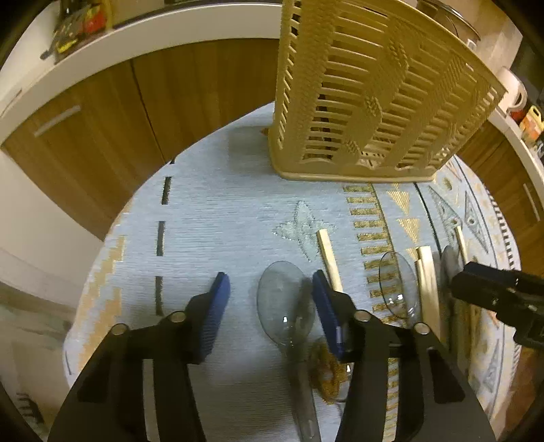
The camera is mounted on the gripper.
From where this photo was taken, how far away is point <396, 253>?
143 mm.
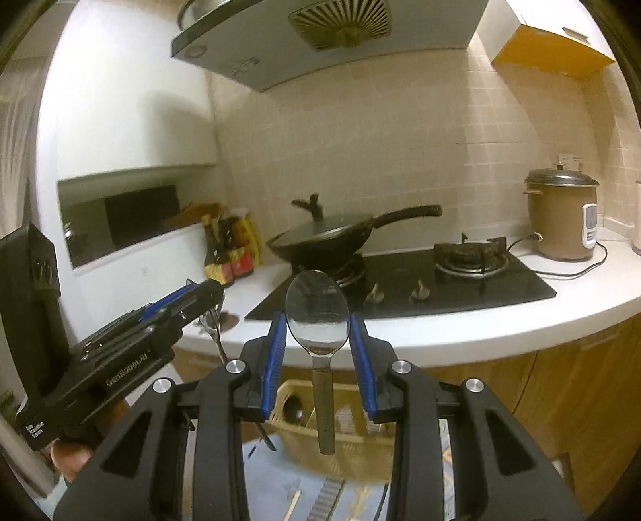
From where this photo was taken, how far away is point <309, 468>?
280 mm.
